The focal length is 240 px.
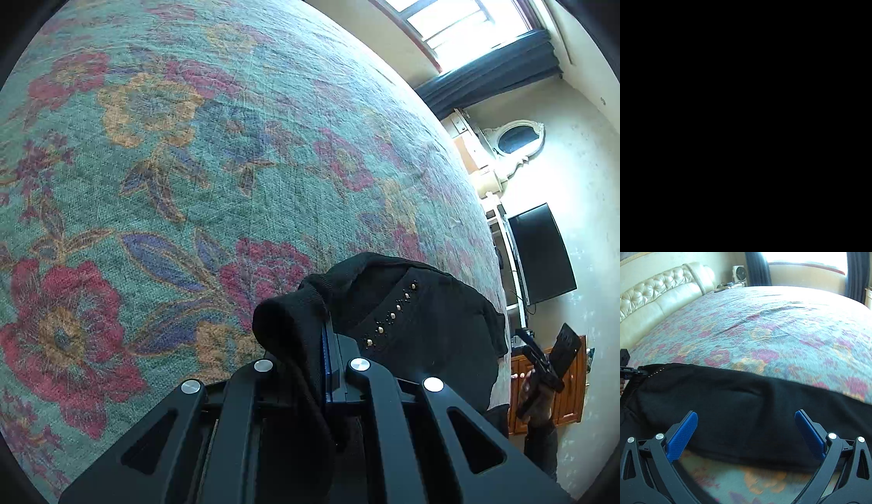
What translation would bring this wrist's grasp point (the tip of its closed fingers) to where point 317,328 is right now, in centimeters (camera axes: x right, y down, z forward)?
(0.3, -0.6, -3.6)

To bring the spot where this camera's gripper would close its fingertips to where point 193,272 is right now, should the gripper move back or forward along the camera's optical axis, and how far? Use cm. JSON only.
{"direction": "back", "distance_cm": 2.2}

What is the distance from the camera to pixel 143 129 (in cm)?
10.5

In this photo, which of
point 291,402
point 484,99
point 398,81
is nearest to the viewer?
point 291,402

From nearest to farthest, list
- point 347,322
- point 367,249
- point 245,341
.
point 245,341, point 347,322, point 367,249

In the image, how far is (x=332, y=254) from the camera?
174 mm

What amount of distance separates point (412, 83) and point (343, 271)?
328.7 centimetres

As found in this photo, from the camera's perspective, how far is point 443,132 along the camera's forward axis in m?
1.060

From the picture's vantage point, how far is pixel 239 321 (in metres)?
0.116

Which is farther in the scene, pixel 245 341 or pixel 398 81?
pixel 398 81

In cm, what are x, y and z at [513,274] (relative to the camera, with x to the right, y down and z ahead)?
(170.8, 14.1, 144.5)

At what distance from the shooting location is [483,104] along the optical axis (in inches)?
81.92

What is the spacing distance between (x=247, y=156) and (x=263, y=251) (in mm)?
70

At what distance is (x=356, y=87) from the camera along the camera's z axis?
1.173 ft

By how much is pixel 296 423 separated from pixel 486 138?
345.7 cm

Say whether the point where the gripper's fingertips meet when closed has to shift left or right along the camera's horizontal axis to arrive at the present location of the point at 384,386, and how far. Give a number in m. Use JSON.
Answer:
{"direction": "right", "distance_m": 0.023}

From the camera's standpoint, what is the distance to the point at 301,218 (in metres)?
0.166

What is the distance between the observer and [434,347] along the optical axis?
0.675 ft

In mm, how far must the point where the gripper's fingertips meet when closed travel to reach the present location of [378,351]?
59

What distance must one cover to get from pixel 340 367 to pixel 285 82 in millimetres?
279

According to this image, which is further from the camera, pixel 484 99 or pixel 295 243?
pixel 484 99

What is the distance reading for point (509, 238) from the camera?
1609 millimetres

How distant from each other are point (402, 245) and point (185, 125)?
0.234 m

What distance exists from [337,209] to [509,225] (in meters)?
2.399

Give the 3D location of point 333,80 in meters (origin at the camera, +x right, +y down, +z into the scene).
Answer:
(0.037, -0.286, 0.305)

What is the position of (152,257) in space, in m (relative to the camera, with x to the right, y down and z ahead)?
(-0.076, 0.000, 0.096)
